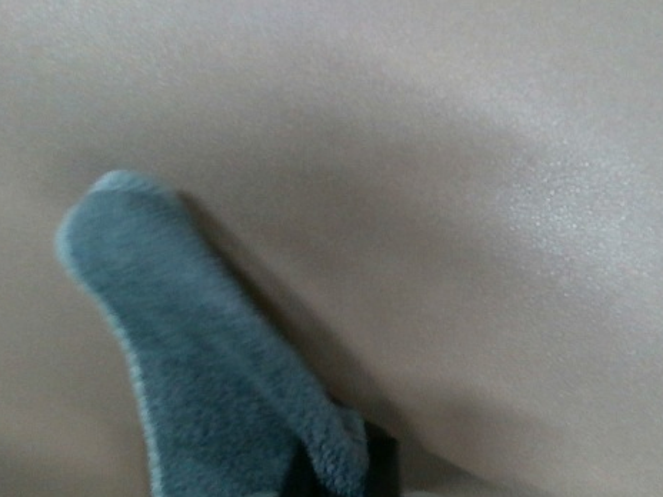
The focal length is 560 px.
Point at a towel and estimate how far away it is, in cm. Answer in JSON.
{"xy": [230, 402], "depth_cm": 13.9}
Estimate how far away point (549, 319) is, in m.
0.143
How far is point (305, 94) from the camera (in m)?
0.139
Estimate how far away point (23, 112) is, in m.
0.146
